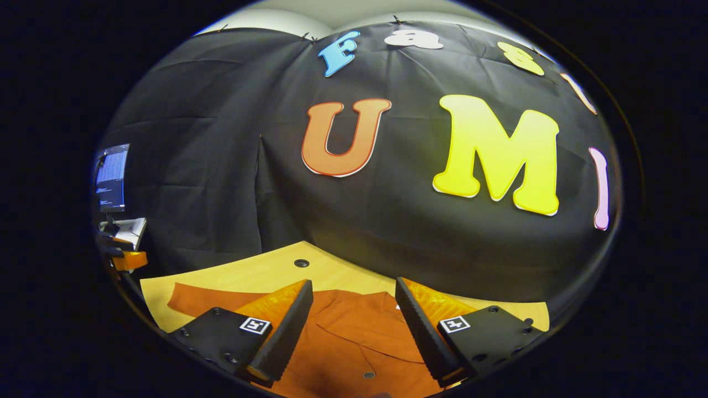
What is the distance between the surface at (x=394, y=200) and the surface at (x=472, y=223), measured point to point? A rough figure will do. Roughly 23 cm.
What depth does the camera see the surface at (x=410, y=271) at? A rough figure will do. Roughly 53 cm.
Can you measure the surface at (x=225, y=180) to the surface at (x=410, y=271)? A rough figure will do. Roughly 85 cm.
